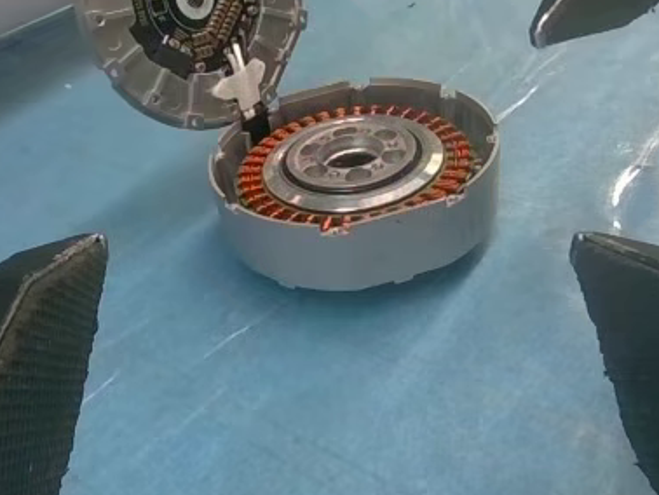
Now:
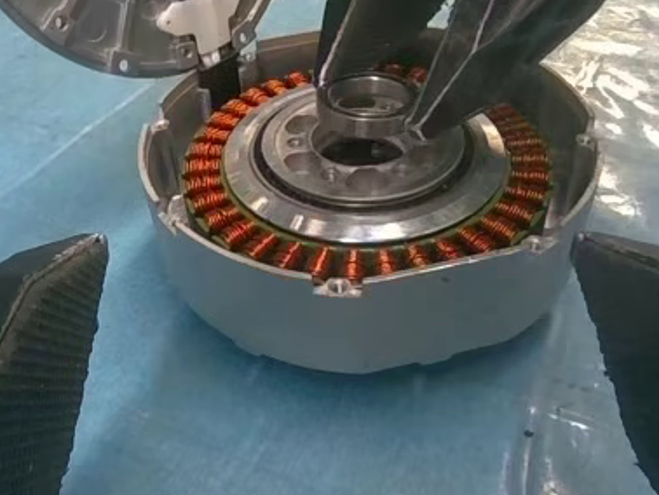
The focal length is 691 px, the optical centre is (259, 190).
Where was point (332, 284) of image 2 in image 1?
moved
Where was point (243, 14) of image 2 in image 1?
moved
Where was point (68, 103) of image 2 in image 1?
hidden
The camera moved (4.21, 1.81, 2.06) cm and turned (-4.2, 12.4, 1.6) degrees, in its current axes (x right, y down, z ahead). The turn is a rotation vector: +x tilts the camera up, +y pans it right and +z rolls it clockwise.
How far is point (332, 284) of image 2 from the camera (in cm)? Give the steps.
Match in image 1: it moved, so can't triangulate
Depth: about 11.3 cm
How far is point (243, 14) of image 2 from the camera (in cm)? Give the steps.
Match in image 1: it moved, so can't triangulate
Depth: about 15.6 cm
